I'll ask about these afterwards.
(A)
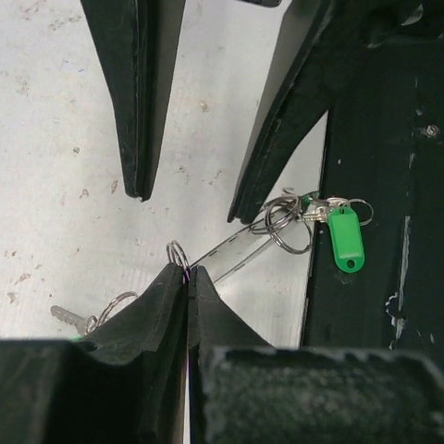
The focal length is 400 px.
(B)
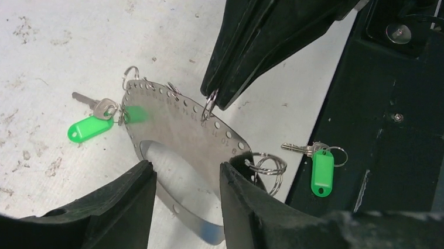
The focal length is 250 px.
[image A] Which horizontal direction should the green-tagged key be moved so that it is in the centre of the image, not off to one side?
Left.

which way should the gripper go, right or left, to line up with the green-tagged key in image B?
Right.

